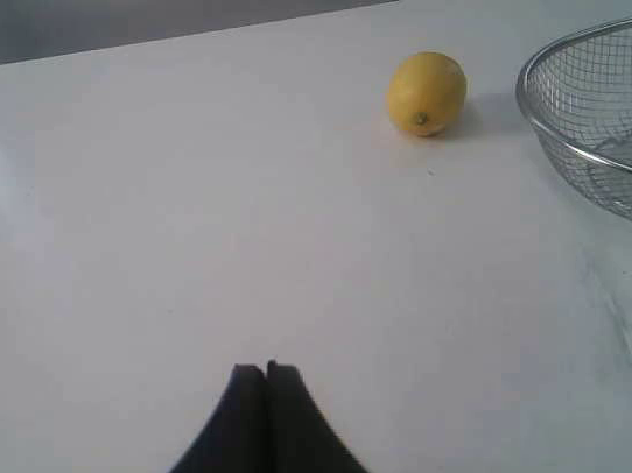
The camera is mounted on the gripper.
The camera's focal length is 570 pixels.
(1) Pushing the lemon from its left side in the image, would it travel toward the edge or the middle of the photo?
A: the edge
B: the middle
Solution: A
(2) If a tag for the gripper must sit beside it facing away from the lemon, should it go on the gripper's right or left side?
A: left
B: right
Solution: A
